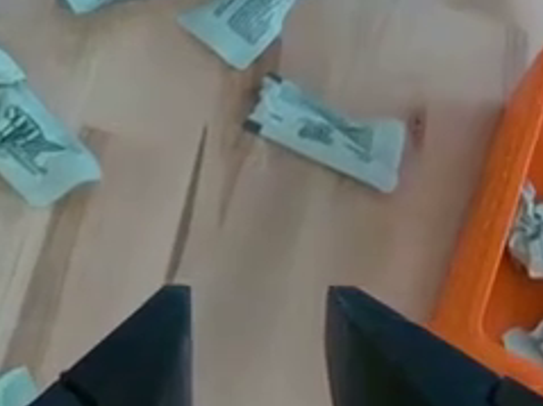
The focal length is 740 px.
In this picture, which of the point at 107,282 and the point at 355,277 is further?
the point at 355,277

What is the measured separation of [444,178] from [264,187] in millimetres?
75

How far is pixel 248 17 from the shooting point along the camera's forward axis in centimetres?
29.8

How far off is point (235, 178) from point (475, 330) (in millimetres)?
103

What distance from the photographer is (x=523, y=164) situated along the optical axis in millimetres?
244

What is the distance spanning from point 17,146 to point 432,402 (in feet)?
0.669

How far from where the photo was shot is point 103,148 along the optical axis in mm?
264

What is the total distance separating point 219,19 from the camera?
0.296 meters

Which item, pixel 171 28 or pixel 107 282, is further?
pixel 171 28

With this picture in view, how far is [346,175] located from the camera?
288 mm

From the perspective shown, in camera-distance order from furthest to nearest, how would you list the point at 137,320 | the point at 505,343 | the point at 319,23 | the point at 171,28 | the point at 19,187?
the point at 319,23, the point at 171,28, the point at 505,343, the point at 19,187, the point at 137,320

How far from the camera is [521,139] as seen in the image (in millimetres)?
252

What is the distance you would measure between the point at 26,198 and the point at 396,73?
16.0 cm

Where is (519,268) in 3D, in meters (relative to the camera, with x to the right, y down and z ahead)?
(0.091, 0.024, 0.286)

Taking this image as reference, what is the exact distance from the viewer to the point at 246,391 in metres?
0.245

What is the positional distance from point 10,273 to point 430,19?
209 millimetres

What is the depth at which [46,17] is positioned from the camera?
27.8 centimetres

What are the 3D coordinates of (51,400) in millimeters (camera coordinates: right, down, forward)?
(-21, 19, 69)

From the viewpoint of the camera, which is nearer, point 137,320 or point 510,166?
point 137,320

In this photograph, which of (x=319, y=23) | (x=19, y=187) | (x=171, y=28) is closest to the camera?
(x=19, y=187)

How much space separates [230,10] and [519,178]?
0.130m

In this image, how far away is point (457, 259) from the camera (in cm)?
28.0

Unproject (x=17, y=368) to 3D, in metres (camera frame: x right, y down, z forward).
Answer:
(-0.080, 0.052, 0.226)
